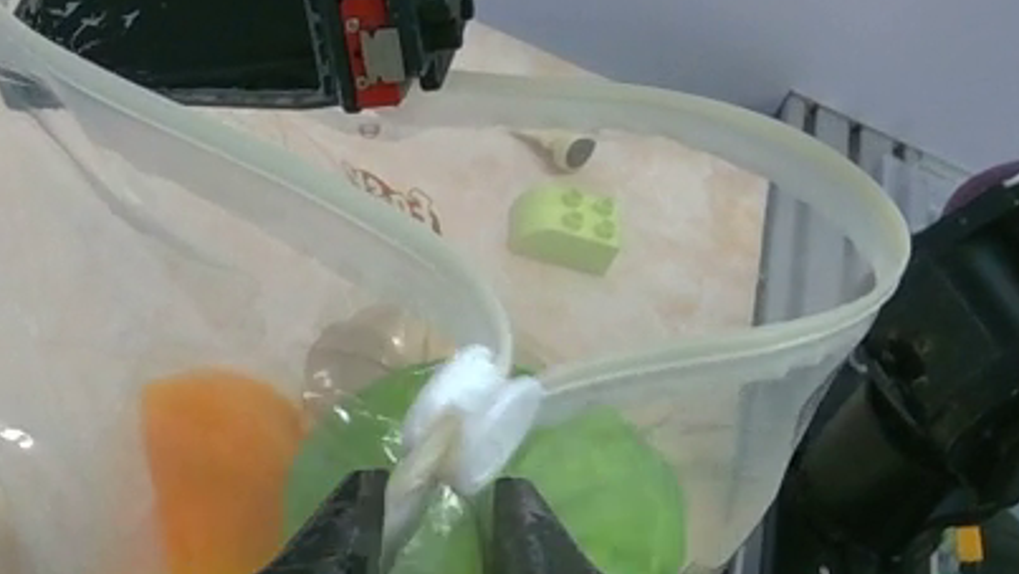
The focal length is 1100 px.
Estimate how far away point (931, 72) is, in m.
0.648
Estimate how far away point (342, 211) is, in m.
0.152
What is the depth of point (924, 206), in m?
0.644
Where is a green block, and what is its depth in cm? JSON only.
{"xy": [567, 226], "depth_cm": 50.6}
